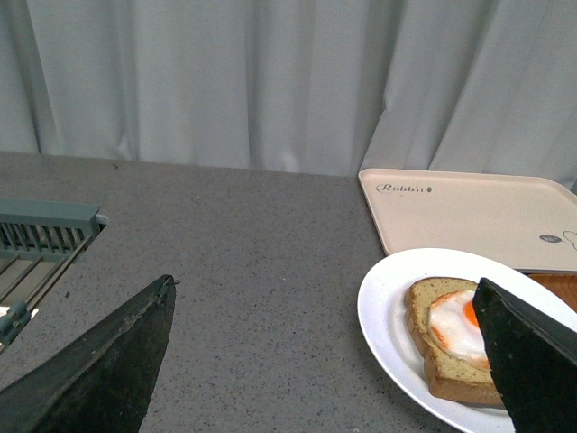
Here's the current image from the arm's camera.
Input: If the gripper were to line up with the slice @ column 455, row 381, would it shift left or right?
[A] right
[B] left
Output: [A]
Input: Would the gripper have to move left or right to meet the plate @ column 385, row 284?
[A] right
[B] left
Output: [A]
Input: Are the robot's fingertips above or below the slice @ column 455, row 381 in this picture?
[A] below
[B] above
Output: [B]
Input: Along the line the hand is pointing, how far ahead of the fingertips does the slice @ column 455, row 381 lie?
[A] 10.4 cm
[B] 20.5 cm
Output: [A]
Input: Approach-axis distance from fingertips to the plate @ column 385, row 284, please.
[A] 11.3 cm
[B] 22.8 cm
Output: [B]
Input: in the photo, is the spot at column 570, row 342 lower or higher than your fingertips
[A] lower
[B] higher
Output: [A]
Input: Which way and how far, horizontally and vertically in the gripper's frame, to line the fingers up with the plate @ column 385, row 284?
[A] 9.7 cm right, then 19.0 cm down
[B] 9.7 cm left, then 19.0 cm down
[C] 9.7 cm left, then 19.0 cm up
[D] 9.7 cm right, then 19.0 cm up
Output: [A]
